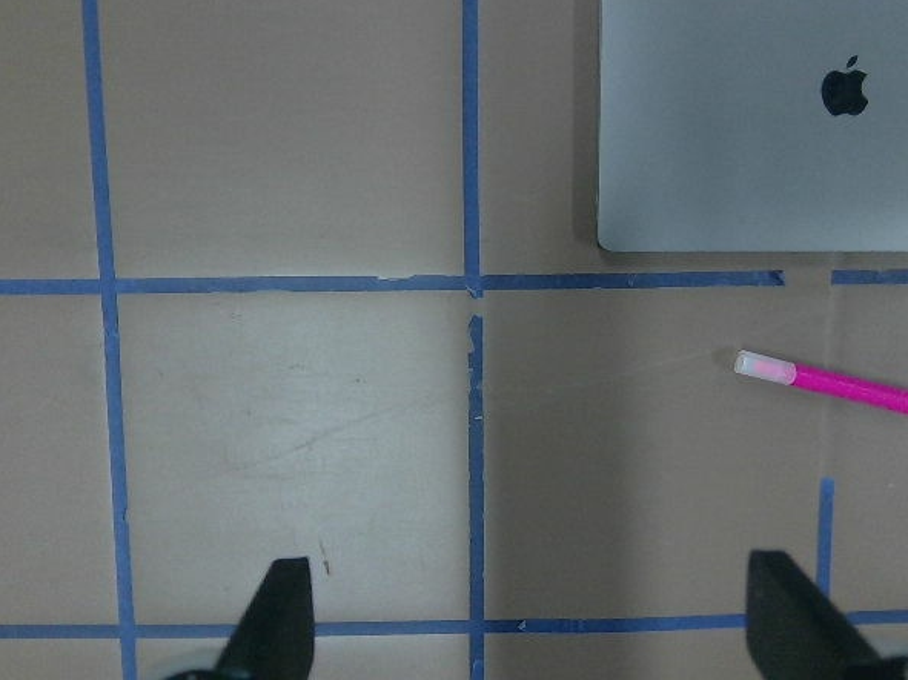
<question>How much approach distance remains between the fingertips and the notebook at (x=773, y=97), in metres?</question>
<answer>Close to 0.309 m.</answer>
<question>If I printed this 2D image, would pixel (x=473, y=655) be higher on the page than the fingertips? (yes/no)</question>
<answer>No.</answer>
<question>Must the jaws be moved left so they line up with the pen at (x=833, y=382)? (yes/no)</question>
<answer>No</answer>
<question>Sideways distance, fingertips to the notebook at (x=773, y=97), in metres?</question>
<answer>It's 0.181 m to the right.</answer>
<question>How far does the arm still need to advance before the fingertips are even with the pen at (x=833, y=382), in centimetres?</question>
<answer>30.8 cm from the fingertips.</answer>
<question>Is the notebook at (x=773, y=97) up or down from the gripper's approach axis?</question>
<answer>Move the gripper up.</answer>
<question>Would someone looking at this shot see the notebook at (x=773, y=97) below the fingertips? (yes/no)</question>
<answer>No.</answer>
